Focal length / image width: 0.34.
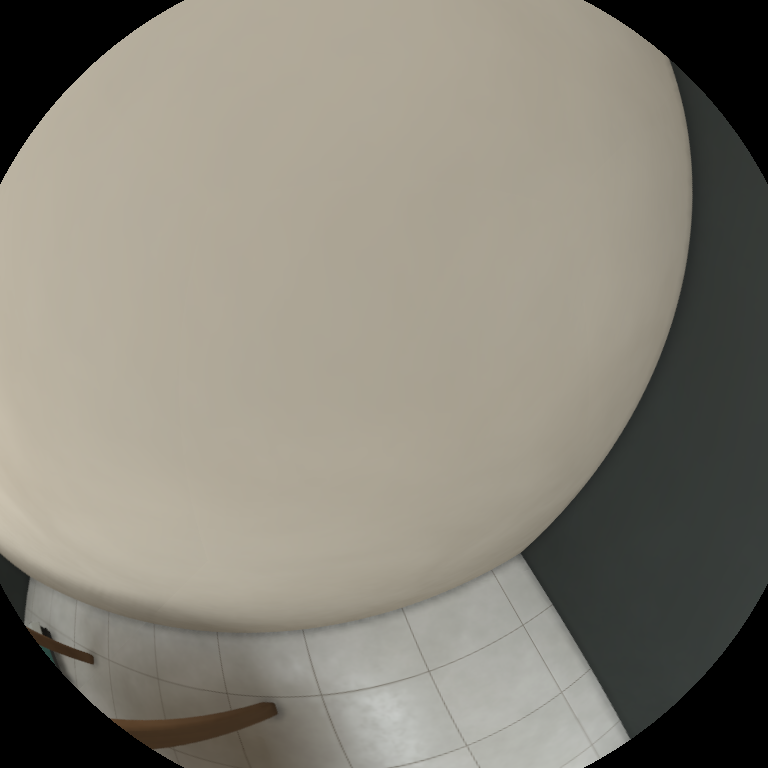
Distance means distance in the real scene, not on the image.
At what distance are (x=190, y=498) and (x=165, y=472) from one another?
1.05 inches

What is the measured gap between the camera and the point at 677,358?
0.238 metres

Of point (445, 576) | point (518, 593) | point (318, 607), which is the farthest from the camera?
point (518, 593)

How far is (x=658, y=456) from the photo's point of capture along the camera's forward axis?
28.8 cm

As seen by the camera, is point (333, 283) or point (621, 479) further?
point (621, 479)

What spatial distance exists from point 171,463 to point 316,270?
124 millimetres

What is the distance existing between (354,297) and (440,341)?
0.045 metres

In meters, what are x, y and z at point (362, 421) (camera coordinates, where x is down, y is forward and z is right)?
(0.018, 0.127, -0.011)

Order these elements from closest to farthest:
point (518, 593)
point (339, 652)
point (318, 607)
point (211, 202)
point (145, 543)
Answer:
point (211, 202) < point (145, 543) < point (318, 607) < point (339, 652) < point (518, 593)

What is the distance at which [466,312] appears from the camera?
0.111 metres

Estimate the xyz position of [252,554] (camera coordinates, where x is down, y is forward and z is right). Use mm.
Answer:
(151, 176, -116)

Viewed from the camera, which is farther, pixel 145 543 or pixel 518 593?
pixel 518 593

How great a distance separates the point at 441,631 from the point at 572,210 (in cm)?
104.5

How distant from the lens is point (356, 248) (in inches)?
3.25

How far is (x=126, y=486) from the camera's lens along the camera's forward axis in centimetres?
9.9

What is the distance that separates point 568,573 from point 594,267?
899 millimetres

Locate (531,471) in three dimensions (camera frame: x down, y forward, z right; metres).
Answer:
(0.098, 0.249, 0.165)

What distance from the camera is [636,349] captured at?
0.208 metres

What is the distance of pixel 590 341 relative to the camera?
159mm

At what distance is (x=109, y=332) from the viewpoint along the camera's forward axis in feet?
0.202

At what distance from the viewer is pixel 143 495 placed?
0.352 ft

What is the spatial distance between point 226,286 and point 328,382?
57mm

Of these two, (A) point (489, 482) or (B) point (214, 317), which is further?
(A) point (489, 482)
